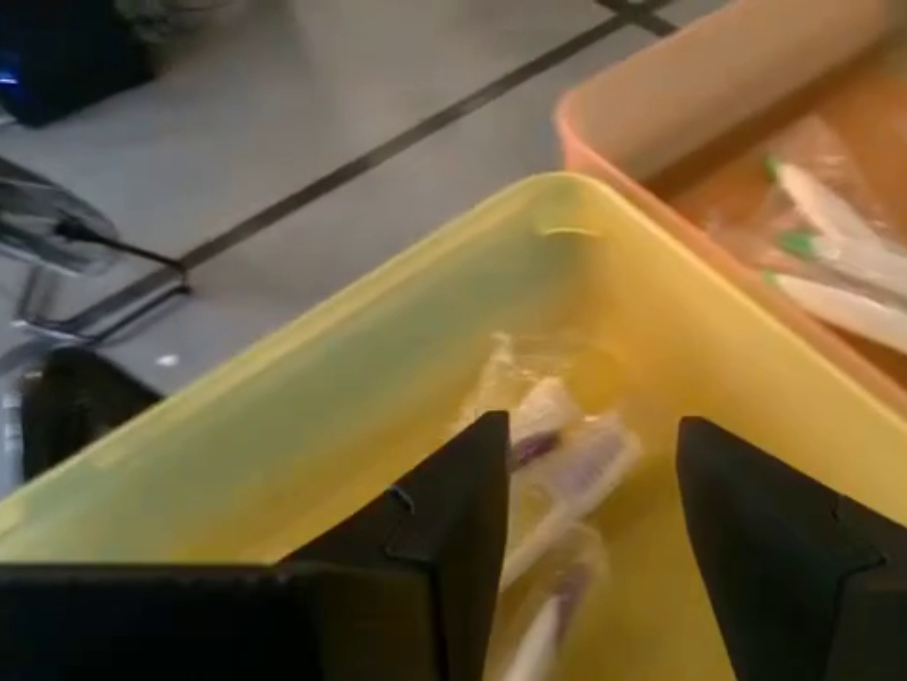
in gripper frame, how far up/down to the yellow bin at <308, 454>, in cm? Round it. 4cm down
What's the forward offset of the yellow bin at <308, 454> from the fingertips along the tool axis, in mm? 66mm
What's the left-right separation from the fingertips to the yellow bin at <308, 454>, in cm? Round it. 8cm left
